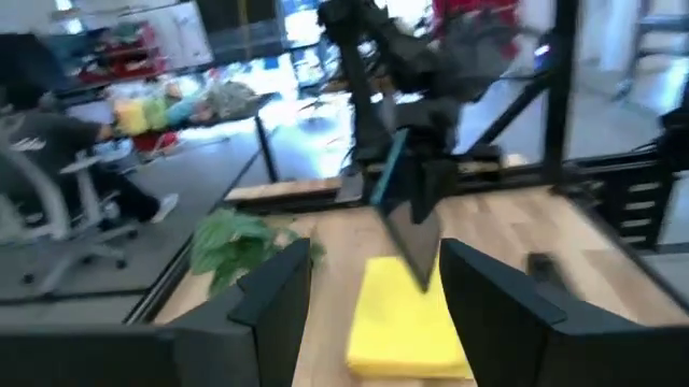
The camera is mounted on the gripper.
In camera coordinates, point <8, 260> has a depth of 250.1 centimetres.
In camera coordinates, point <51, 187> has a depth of 193.1 centimetres.
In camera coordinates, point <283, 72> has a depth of 393.1 centimetres.
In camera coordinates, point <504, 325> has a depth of 7.1 centimetres.
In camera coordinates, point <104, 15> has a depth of 375.6 centimetres.
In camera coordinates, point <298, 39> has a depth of 381.9 centimetres.
